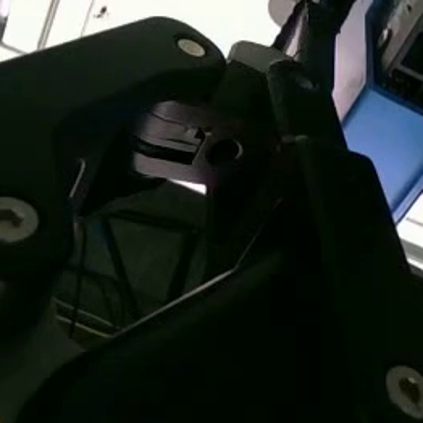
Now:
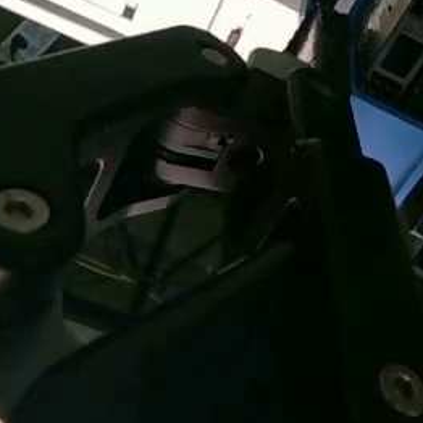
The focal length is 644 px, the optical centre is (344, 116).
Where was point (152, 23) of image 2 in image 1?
hidden
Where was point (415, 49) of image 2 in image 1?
moved
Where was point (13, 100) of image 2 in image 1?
on the gripper
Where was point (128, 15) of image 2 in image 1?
hidden
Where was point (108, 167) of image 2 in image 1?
on the gripper
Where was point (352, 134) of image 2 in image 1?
on the gripper
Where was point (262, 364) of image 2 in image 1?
on the gripper
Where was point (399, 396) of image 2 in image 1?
on the gripper
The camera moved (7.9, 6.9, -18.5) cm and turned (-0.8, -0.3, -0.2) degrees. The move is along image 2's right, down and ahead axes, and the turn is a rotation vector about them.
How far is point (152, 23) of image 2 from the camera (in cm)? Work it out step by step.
Same point in image 1: hidden, so can't triangulate
Estimated depth ≈ 49.9 cm
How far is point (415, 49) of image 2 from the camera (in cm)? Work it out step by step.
Same point in image 1: it moved, so can't triangulate
Estimated depth ≈ 12.5 cm
